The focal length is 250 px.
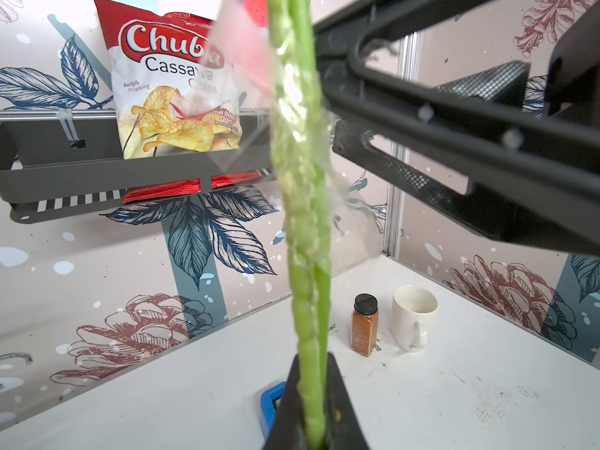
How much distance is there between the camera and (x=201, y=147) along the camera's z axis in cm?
35.1

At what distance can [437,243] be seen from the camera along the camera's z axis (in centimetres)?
73.9

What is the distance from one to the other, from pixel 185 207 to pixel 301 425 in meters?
0.515

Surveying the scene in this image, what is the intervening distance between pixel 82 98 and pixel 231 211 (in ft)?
0.956

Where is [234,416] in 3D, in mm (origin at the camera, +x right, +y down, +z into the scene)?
(-103, 284, 411)

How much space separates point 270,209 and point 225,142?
0.255 m

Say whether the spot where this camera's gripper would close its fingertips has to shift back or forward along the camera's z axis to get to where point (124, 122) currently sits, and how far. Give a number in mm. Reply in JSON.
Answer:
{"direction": "forward", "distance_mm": 250}

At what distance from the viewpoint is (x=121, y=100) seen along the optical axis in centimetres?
34.5

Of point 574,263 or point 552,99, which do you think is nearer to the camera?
point 552,99

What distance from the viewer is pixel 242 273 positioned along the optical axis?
0.627 meters

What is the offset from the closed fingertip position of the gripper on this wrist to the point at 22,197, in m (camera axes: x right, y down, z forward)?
(-0.288, -0.076, 0.176)

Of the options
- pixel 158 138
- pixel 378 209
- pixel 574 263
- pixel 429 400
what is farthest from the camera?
pixel 378 209

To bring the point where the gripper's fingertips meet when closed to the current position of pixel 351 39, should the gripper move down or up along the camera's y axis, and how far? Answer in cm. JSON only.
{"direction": "up", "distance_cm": 8.6}

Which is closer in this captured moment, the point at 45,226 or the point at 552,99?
the point at 552,99

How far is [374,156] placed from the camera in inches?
4.30

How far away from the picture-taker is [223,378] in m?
0.472

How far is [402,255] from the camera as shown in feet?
2.853

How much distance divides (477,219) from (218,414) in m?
0.472

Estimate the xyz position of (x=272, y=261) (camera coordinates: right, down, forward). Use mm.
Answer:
(-71, 89, 663)

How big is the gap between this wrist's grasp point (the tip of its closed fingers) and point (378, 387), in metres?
0.424

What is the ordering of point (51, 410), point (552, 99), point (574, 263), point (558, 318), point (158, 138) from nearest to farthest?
point (552, 99) < point (158, 138) < point (51, 410) < point (574, 263) < point (558, 318)

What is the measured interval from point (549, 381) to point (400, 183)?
1.903 feet

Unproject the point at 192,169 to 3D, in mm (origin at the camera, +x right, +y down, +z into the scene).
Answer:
(-142, -70, 345)

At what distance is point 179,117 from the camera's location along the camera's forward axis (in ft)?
1.188

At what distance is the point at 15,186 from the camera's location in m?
0.265

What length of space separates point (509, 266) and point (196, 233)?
0.730m
